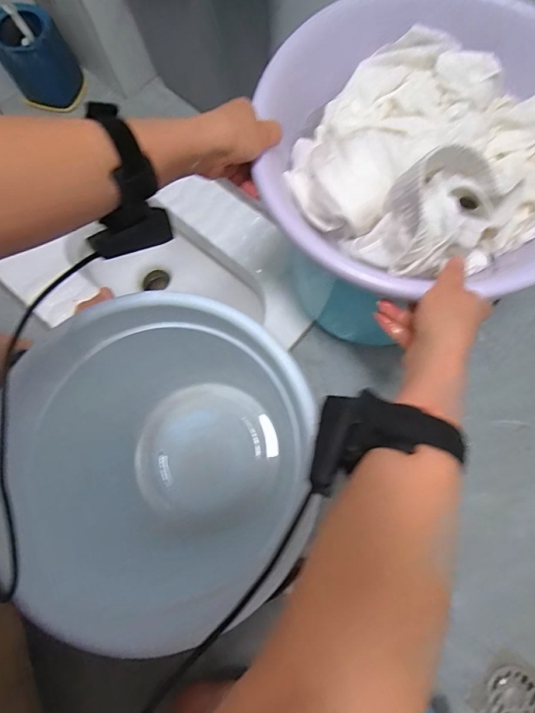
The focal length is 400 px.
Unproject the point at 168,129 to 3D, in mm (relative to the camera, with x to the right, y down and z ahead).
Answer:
(-77, -178, 318)

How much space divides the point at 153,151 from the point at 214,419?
1.409 ft

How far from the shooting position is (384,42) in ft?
1.463

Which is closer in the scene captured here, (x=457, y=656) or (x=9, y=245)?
(x=9, y=245)

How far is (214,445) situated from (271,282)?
11.91 inches

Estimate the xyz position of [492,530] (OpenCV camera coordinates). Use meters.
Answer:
(0.338, 0.262, 0.591)

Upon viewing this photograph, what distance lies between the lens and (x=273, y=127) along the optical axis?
15.32 inches

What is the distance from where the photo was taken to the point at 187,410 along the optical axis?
658 mm

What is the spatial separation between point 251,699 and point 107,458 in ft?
1.593

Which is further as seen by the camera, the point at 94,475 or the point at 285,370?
the point at 94,475

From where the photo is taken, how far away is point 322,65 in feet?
1.463

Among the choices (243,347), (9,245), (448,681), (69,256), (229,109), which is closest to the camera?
(9,245)

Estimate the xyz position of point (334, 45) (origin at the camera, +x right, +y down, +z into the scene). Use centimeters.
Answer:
(7.4, -34.2, 43.9)

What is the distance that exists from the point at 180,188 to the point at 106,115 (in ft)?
1.680

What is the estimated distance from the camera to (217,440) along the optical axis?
25.51 inches

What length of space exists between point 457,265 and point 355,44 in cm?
29.4

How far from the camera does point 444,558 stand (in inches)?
7.66

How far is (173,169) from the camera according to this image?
340 millimetres

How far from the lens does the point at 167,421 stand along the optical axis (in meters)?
0.654

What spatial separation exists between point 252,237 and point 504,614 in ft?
2.351

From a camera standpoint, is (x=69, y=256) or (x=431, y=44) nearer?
(x=431, y=44)

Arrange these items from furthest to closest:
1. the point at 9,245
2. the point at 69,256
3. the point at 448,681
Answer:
the point at 69,256 > the point at 448,681 > the point at 9,245

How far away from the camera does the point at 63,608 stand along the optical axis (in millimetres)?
493
